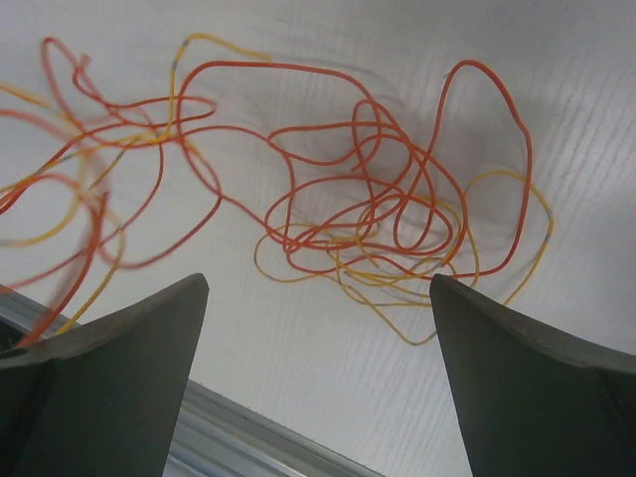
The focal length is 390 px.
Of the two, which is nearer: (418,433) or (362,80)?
(362,80)

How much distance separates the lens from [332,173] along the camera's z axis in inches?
8.35

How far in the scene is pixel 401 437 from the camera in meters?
0.26

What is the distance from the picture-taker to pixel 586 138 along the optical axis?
168 mm

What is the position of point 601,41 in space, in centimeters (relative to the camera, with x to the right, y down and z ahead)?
(11.1, -7.6, 15.6)

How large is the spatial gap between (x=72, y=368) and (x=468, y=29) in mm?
187

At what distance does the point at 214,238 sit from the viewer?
255 millimetres

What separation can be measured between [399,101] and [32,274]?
355 mm

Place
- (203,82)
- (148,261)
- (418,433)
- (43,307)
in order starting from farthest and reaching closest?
(43,307), (148,261), (418,433), (203,82)

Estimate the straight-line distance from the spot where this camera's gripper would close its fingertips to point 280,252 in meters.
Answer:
0.10

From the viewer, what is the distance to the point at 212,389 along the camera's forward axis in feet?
1.01

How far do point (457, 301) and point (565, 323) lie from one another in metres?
0.11

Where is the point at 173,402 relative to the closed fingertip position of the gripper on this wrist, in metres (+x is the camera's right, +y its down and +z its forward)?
(-0.045, 0.035, -0.032)

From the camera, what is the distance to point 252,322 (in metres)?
0.27

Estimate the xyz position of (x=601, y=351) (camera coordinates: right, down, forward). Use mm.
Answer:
(55, 24, 76)

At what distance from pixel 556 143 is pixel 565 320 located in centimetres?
9.0

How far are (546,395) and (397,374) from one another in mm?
176

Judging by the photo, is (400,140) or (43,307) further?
(43,307)

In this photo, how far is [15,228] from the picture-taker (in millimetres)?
330

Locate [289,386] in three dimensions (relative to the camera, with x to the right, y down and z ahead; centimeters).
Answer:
(-2.4, 11.0, 27.6)

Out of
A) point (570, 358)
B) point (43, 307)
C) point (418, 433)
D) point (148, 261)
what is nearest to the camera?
point (570, 358)

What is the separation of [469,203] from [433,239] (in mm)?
26

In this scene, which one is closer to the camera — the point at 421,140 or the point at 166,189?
the point at 421,140

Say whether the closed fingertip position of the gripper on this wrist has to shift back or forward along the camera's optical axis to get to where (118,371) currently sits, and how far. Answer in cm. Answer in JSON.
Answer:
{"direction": "back", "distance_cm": 6.3}

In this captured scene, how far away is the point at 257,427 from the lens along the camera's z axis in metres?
0.30

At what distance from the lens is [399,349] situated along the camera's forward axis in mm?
235

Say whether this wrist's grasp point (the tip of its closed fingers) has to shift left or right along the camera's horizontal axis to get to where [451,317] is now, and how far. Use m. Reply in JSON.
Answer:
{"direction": "right", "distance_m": 0.044}
